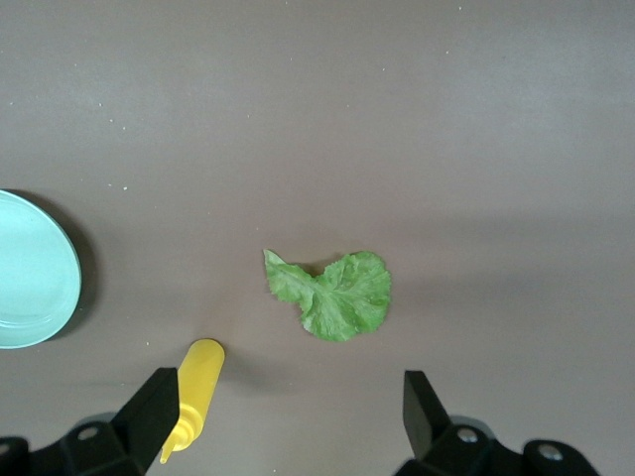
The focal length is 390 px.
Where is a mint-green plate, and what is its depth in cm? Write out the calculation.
Location: (41, 273)
Edge pixels: (40, 209), (40, 341)
Size in the image = 341 − 209 = 132 px
True size ≈ 16.4 cm
Distance = focal length × true size ÷ size in the image = 390 × 16.4 ÷ 132 = 48.5 cm
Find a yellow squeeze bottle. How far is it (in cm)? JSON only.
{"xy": [199, 371], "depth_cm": 43.5}
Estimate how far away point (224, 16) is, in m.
0.41
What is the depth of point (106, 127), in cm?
43.4
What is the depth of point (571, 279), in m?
0.49
